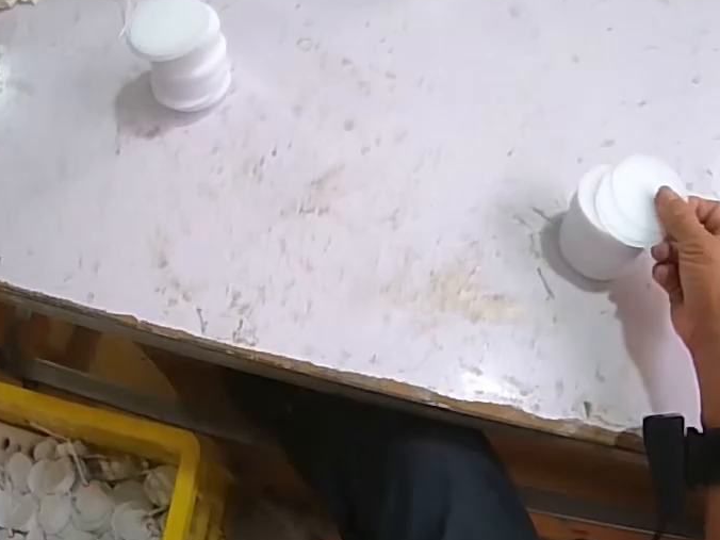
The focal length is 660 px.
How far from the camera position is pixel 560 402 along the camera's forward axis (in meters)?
0.435

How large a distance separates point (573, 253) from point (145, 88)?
0.376 meters

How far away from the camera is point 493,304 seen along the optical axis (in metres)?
0.461

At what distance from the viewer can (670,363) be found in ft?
1.464

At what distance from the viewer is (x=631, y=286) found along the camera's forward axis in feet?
1.550

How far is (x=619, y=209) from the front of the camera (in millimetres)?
425

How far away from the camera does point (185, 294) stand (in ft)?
1.497

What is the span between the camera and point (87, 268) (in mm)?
463

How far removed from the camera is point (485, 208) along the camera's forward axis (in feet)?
1.626

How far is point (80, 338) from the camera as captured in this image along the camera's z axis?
121.4 centimetres

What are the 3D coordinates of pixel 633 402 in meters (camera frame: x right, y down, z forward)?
(0.197, 0.094, 0.437)

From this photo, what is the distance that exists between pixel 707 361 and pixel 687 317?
3.5cm

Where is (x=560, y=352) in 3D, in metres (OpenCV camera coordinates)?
(0.143, 0.058, 0.449)

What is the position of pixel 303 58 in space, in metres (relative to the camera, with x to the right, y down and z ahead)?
(-0.050, -0.184, 0.547)
